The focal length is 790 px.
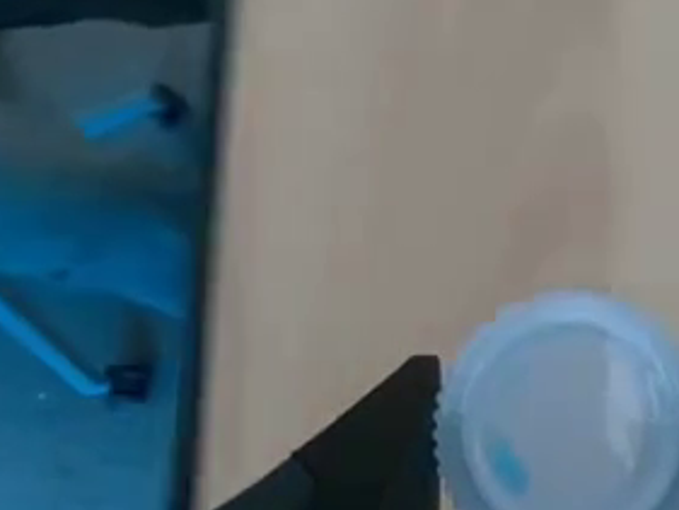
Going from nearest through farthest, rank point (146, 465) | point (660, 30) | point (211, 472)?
point (660, 30) < point (211, 472) < point (146, 465)

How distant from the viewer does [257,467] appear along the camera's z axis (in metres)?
0.202

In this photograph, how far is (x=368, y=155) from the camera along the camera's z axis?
204 millimetres

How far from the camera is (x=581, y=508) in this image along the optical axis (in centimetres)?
8.2

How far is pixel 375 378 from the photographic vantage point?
0.641ft

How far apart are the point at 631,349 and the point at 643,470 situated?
0.013 m

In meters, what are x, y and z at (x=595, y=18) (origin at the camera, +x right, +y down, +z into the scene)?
(0.065, -0.060, 0.191)

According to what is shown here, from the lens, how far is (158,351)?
3.782ft

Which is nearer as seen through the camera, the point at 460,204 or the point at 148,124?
the point at 460,204

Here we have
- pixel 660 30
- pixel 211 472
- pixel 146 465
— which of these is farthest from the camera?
pixel 146 465

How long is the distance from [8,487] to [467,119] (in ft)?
3.886

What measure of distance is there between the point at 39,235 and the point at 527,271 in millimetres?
517

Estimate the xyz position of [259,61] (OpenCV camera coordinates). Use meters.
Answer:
(-0.020, -0.052, 0.217)

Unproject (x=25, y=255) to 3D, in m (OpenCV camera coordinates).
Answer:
(-0.228, 0.000, 0.638)

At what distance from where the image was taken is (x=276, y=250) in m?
0.208

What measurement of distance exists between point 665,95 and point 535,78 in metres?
0.033

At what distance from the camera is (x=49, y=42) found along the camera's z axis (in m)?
1.214

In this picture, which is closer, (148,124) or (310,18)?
(310,18)

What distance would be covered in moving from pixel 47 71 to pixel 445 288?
113.6 centimetres

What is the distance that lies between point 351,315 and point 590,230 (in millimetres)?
63

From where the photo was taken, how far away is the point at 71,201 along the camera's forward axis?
63.3 cm

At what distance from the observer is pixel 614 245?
0.182 m

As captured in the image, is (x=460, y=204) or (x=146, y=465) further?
(x=146, y=465)
